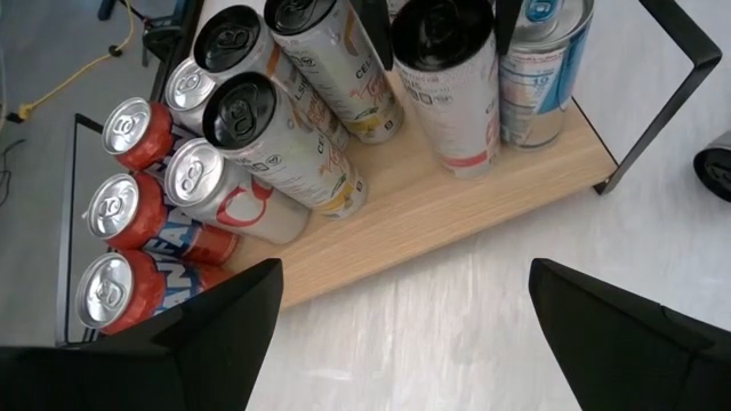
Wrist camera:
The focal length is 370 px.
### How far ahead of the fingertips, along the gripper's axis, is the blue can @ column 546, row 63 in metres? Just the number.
0.134

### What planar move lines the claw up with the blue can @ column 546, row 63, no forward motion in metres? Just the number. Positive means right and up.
+0.093, +0.062

